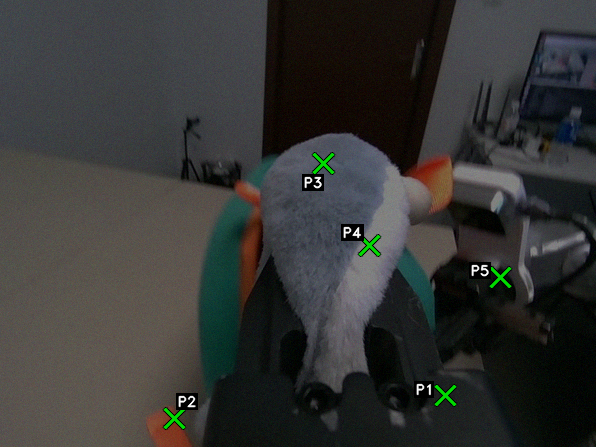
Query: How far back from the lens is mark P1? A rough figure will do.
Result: 6 centimetres.
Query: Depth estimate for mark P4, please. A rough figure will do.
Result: That's 9 centimetres.
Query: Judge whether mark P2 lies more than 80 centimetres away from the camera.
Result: No
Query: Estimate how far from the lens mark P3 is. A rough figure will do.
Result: It's about 10 centimetres away.
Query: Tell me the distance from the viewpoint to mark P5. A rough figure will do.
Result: It's about 28 centimetres away.
